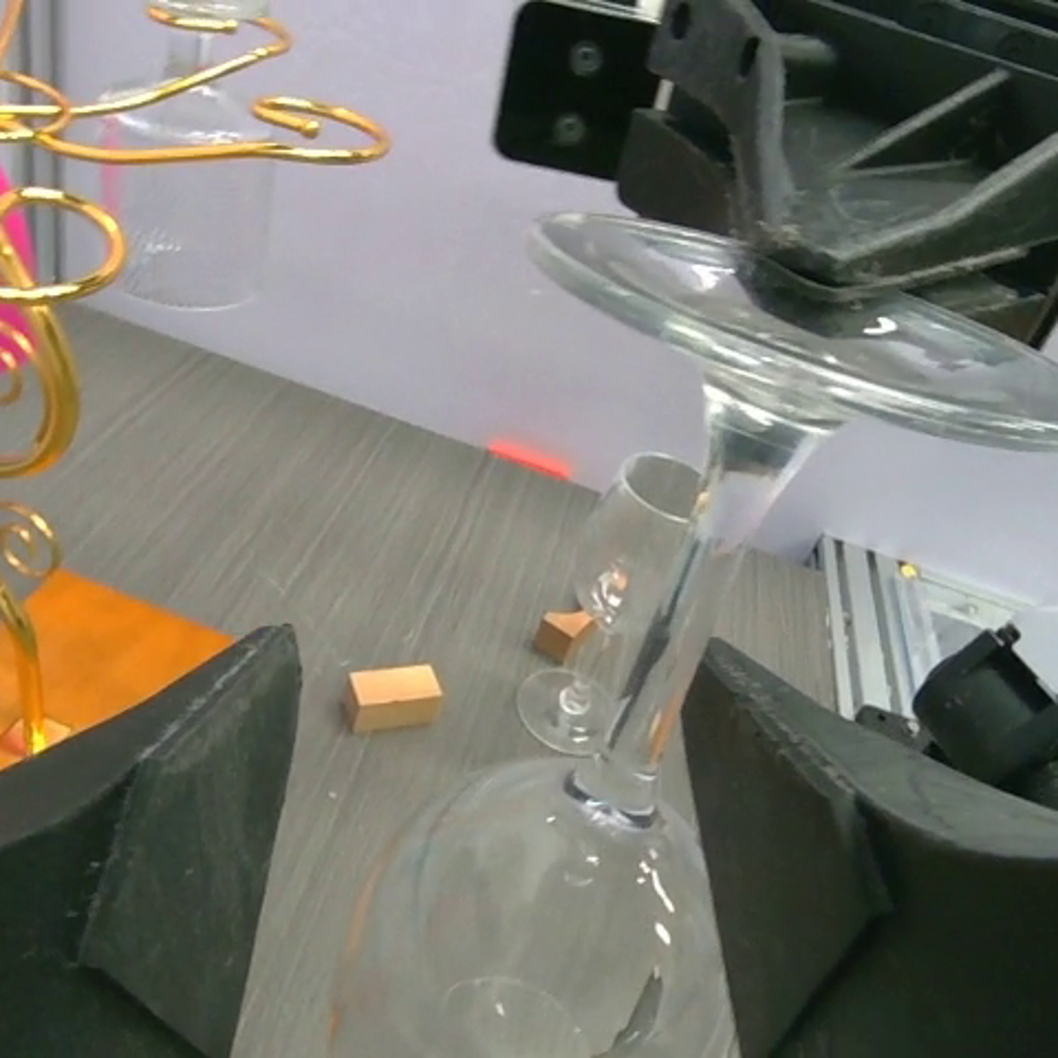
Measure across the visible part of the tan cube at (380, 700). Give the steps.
True size ≈ 5.5 cm
Edge pixels: (344, 704), (441, 694)
Apparent size = √((441 − 344)² + (704 − 694)²) = 98 px
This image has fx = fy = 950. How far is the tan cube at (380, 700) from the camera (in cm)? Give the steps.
Distance from the camera = focal length × true size ÷ apparent size = 950 × 5.5 ÷ 98 = 53.3 cm
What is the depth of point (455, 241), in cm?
74.3
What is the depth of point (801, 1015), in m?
0.091
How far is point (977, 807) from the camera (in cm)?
7.8
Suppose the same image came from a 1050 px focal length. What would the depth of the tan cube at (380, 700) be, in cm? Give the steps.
Distance from the camera = focal length × true size ÷ apparent size = 1050 × 5.5 ÷ 98 = 58.9 cm
